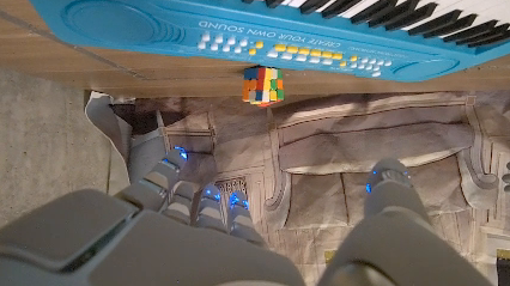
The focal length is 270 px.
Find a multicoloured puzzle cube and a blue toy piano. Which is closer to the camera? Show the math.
Multicoloured puzzle cube: at (262, 89), depth ≈ 47.5 cm
Blue toy piano: at (395, 11), depth ≈ 20.0 cm
Depths: 20.0 < 47.5
Closer to the camera: blue toy piano
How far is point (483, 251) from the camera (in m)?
0.806
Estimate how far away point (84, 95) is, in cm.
74.2
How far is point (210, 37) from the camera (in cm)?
21.2
